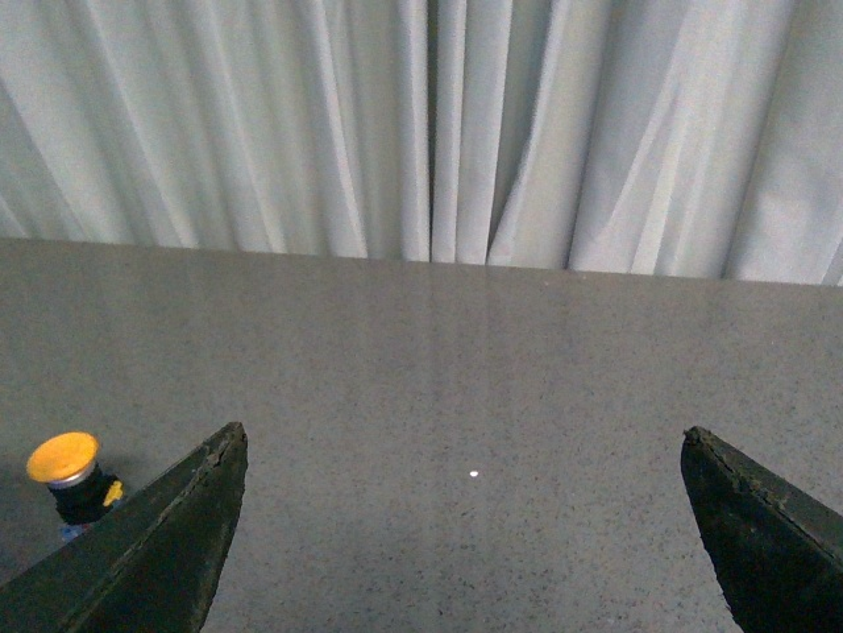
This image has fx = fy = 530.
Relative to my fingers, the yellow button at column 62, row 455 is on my left.
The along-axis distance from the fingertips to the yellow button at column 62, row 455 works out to 15.8 cm.
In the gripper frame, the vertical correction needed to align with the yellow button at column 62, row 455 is 16.0 cm down.
